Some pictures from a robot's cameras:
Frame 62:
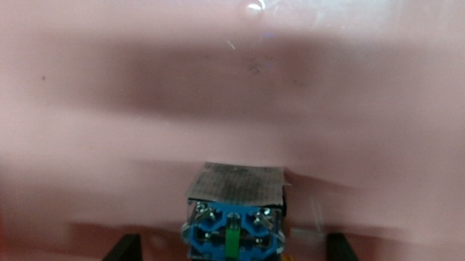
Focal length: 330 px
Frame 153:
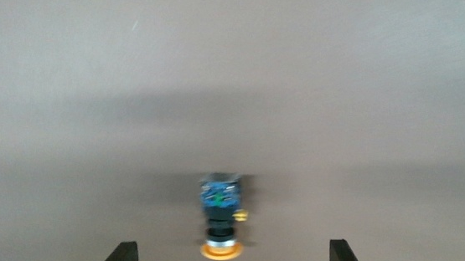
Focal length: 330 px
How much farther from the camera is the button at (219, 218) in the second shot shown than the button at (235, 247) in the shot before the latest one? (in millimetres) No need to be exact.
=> 183 millimetres
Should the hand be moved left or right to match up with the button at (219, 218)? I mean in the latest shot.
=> Left
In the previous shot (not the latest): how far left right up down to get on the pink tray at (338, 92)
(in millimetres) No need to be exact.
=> 44 millimetres to the right, 77 millimetres up
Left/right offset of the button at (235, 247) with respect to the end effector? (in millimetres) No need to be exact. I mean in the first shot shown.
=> 3 millimetres to the right
